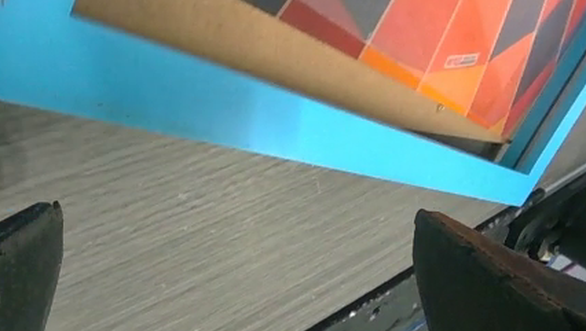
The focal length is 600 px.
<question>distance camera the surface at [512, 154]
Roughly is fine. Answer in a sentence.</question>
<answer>The surface at [512, 154] lies at roughly 35 cm from the camera.</answer>
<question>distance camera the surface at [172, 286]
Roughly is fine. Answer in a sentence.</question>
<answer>The surface at [172, 286] lies at roughly 22 cm from the camera.</answer>
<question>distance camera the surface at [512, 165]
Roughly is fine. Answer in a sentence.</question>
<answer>The surface at [512, 165] lies at roughly 35 cm from the camera.</answer>
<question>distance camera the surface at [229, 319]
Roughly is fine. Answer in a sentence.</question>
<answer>The surface at [229, 319] lies at roughly 26 cm from the camera.</answer>
